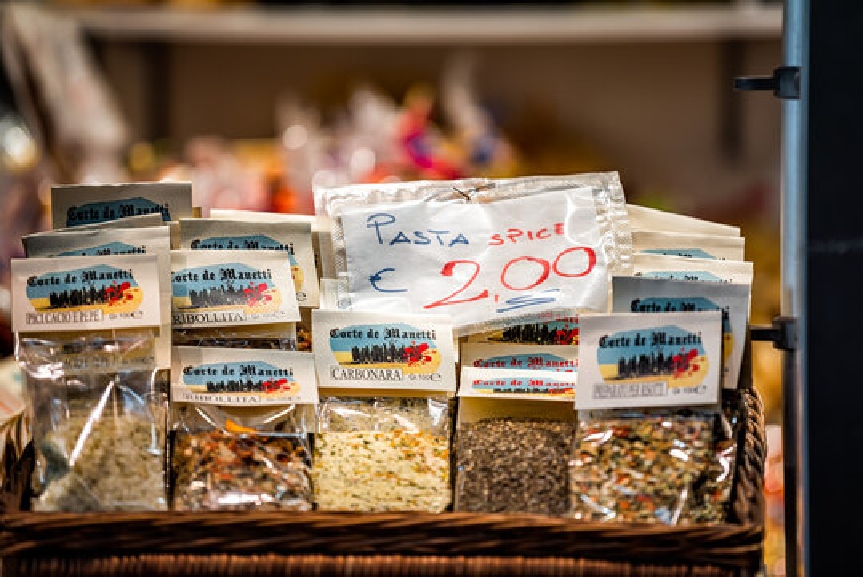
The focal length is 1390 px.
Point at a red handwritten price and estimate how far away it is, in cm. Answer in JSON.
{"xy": [525, 286], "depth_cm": 96.6}
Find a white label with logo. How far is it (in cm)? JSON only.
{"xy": [85, 294], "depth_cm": 90.1}
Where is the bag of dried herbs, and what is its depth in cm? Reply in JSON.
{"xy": [93, 380], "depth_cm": 89.7}
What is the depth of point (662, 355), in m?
0.884
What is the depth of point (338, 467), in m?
0.905
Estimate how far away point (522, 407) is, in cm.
93.8
